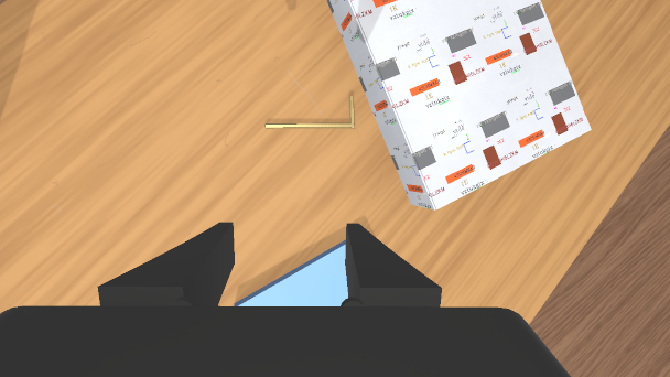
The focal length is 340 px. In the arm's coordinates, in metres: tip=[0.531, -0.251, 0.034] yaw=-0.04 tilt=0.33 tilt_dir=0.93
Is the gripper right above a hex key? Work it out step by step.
Hex key: pixel (317, 125)
Spot straight below the gripper: (273, 207)
Gap right in the picture ≈ 0.027 m
Gap up in the picture ≈ 0.053 m
Picture right, in the arm's axes = (cos(yaw), sin(yaw)) = (cos(-0.04), sin(-0.04)) = (0.999, -0.040)
Picture up, in the arm's axes = (-sin(yaw), cos(yaw)) = (0.040, 0.999)
Move = gap right × picture right + gap up × picture up = 0.027 × (0.999, -0.040) + 0.053 × (0.040, 0.999) = (0.029, 0.052) m
New position = tip + move = (0.531, -0.251) + (0.029, 0.052) = (0.560, -0.199) m
Distance to move = √(0.029² + 0.052²) = 0.060 m
Lined up (within 0.02 m)? 0.060 ≥ 0.02, so no
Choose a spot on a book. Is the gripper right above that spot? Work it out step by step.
Book: pixel (445, 35)
Spot straight below the gripper: (273, 207)
Gap right in the picture ≈ 0.102 m
Gap up in the picture ≈ 0.109 m
Picture right, in the arm's axes = (cos(yaw), sin(yaw)) = (cos(-0.04), sin(-0.04)) = (0.999, -0.040)
Picture up, in the arm's axes = (-sin(yaw), cos(yaw)) = (0.040, 0.999)
Move = gap right × picture right + gap up × picture up = 0.102 × (0.999, -0.040) + 0.109 × (0.040, 0.999) = (0.106, 0.105) m
New position = tip + move = (0.531, -0.251) + (0.106, 0.105) = (0.637, -0.146) m
Distance to move = √(0.106² + 0.105²) = 0.149 m
Lined up (within 0.02 m)? 0.149 ≥ 0.02, so no
